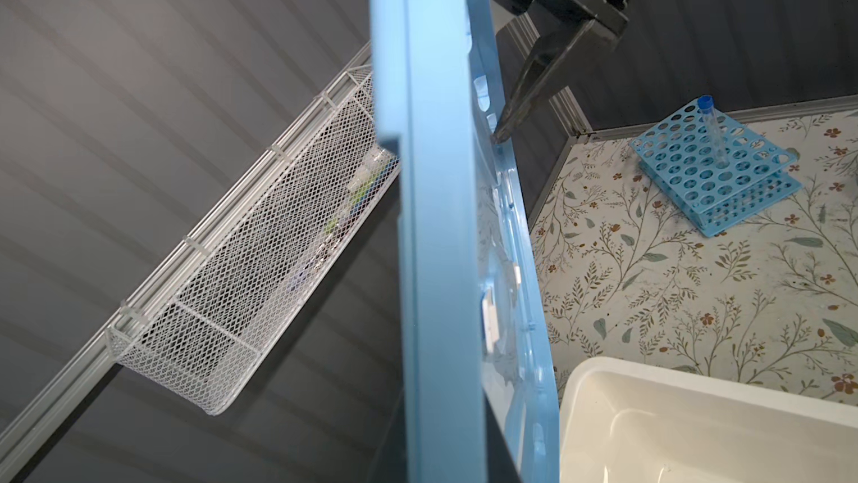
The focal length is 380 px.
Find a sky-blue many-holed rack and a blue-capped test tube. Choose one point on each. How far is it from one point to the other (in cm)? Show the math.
Sky-blue many-holed rack: pixel (719, 192), depth ≈ 51.6 cm
Blue-capped test tube: pixel (716, 138), depth ≈ 56.5 cm
Difference in the image plane ≈ 8.1 cm
Depth difference = 56.5 − 51.6 = 4.9 cm
Straight-line distance = √(difference in the image plane² + depth difference²) = √(8.1² + 4.9²) = 9.5 cm
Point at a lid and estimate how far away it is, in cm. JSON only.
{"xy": [435, 61], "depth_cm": 5.9}
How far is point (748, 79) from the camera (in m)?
0.651
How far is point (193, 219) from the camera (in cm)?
46.0
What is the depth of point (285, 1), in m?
0.522
